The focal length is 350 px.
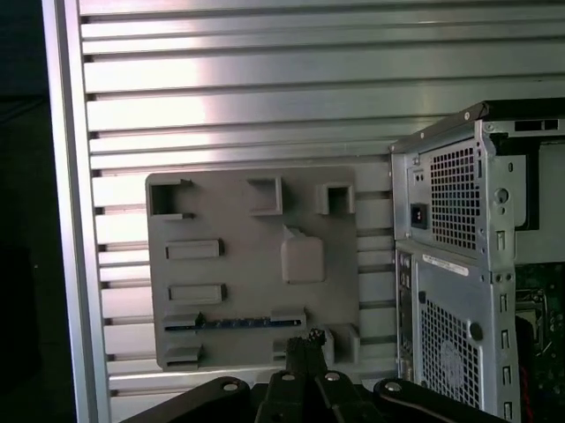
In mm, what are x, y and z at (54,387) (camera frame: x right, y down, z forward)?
(-767, 579, 1167)

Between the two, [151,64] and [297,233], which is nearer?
[297,233]

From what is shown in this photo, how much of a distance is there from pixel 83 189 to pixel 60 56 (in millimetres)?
139

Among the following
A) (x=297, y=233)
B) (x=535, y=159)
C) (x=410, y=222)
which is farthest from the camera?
(x=410, y=222)

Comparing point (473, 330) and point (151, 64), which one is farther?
point (151, 64)

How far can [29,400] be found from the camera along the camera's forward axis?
116.4cm

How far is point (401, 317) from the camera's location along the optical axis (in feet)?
1.190

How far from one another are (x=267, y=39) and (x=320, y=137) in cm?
11.6

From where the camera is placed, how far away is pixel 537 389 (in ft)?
1.224

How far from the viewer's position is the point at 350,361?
339 millimetres

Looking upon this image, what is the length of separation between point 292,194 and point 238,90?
4.83 inches

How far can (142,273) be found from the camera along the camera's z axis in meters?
0.371

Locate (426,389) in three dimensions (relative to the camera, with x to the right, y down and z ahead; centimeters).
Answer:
(4.6, 5.5, 11.0)

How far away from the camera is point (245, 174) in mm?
362

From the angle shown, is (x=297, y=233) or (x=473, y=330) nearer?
(x=473, y=330)

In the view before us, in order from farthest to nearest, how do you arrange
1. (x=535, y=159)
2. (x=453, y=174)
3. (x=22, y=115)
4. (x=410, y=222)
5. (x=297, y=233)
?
(x=22, y=115)
(x=410, y=222)
(x=297, y=233)
(x=453, y=174)
(x=535, y=159)

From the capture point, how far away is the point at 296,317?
34.7 cm

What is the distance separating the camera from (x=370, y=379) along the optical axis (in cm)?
38.4

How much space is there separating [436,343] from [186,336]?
0.790ft

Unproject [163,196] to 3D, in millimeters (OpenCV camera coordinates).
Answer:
(-120, -21, 356)

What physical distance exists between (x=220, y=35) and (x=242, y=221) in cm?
19.5

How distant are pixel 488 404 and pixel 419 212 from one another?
169mm

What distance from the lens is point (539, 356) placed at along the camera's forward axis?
37.1 centimetres
